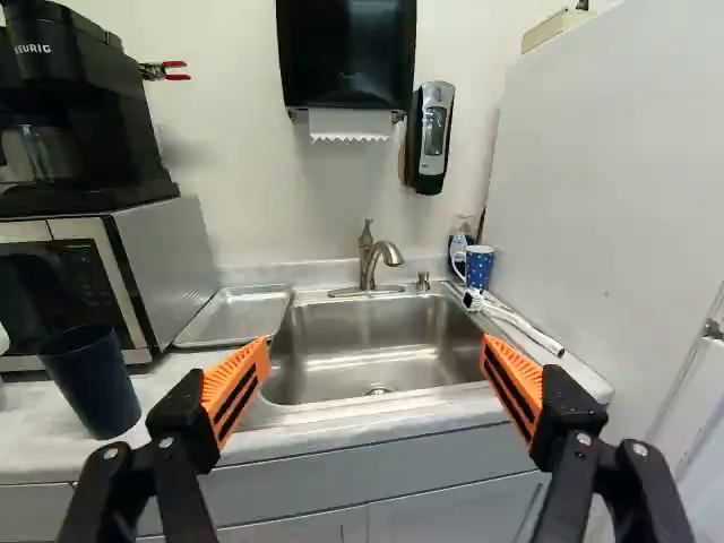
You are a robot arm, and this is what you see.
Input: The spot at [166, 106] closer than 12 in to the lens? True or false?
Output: False.
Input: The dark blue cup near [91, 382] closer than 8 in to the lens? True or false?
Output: False.
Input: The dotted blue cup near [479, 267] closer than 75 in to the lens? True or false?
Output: True.
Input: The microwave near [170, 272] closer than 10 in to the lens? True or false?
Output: False.
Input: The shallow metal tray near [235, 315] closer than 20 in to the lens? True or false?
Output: False.
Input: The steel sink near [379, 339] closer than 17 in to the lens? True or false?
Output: False.
